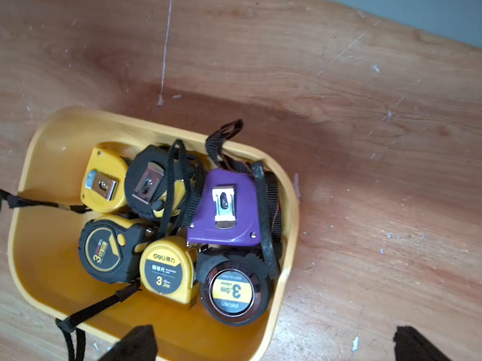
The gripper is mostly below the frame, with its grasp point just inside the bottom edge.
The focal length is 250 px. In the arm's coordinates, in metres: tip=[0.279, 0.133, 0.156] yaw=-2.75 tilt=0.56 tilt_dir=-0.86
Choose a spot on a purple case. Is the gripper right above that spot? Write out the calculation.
Purple case: pixel (224, 225)
Going straight down, the gripper lands at: (309, 267)
Gap right in the picture ≈ -0.066 m
Gap up in the picture ≈ 0.036 m
Picture right, in the arm's axes = (cos(yaw), sin(yaw)) = (cos(-2.75), sin(-2.75)) = (-0.924, -0.382)
Picture up, in the arm's axes = (-sin(yaw), cos(yaw)) = (0.382, -0.924)
Move = gap right × picture right + gap up × picture up = -0.066 × (-0.924, -0.382) + 0.036 × (0.382, -0.924) = (0.075, -0.008) m
New position = tip + move = (0.279, 0.133) + (0.075, -0.008) = (0.354, 0.125) m
Length of the move = √(0.075² + (-0.008)²) = 0.075 m
Lined up (within 0.02 m)? 0.075 ≥ 0.02, so no
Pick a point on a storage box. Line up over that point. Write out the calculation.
Storage box: pixel (50, 276)
Going straight down, the gripper lands at: (309, 267)
Gap right in the picture ≈ -0.231 m
Gap up in the picture ≈ -0.010 m
Picture right, in the arm's axes = (cos(yaw), sin(yaw)) = (cos(-2.75), sin(-2.75)) = (-0.924, -0.382)
Picture up, in the arm's axes = (-sin(yaw), cos(yaw)) = (0.382, -0.924)
Move = gap right × picture right + gap up × picture up = -0.231 × (-0.924, -0.382) + (-0.010) × (0.382, -0.924) = (0.210, 0.097) m
New position = tip + move = (0.279, 0.133) + (0.210, 0.097) = (0.489, 0.230) m
Length of the move = √(0.210² + 0.097²) = 0.231 m
Lined up before the move (within 0.02 m)? 0.231 ≥ 0.02, so no
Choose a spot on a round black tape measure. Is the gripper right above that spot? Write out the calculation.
Round black tape measure: pixel (115, 239)
Going straight down, the gripper lands at: (309, 267)
Gap right in the picture ≈ -0.172 m
Gap up in the picture ≈ 0.023 m
Picture right, in the arm's axes = (cos(yaw), sin(yaw)) = (cos(-2.75), sin(-2.75)) = (-0.924, -0.382)
Picture up, in the arm's axes = (-sin(yaw), cos(yaw)) = (0.382, -0.924)
Move = gap right × picture right + gap up × picture up = -0.172 × (-0.924, -0.382) + 0.023 × (0.382, -0.924) = (0.168, 0.044) m
New position = tip + move = (0.279, 0.133) + (0.168, 0.044) = (0.447, 0.177) m
Length of the move = √(0.168² + 0.044²) = 0.174 m
Lined up (within 0.02 m)? 0.174 ≥ 0.02, so no
